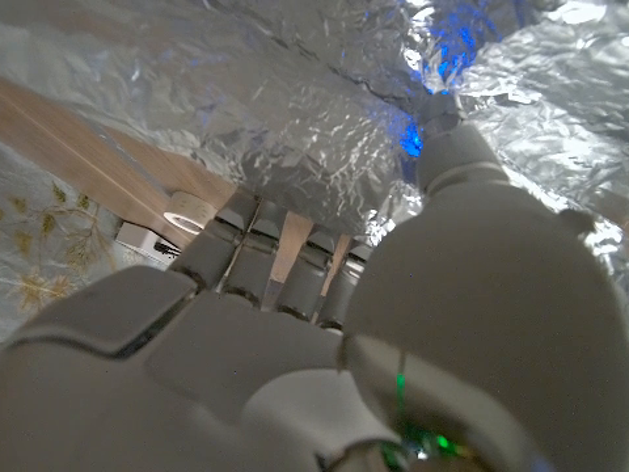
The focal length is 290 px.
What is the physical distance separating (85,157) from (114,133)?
0.429ft

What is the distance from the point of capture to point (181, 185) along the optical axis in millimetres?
342

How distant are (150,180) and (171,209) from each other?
4.1 centimetres

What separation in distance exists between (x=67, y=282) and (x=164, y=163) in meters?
0.38

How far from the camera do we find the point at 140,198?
44.6 cm

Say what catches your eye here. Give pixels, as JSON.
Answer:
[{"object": "wrinkled sheet", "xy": [313, 105]}]

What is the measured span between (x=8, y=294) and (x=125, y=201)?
198 millimetres

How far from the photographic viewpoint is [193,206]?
358 mm

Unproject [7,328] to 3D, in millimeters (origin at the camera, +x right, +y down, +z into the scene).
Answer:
(-442, 123, 399)

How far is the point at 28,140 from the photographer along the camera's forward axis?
36.6cm

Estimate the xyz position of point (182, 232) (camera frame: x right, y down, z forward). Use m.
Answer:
(-0.270, -0.006, 0.585)

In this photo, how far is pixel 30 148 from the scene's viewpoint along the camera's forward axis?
1.285 feet

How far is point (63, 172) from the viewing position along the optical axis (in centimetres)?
45.3

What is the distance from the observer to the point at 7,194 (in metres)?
0.41

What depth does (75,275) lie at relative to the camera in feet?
1.71
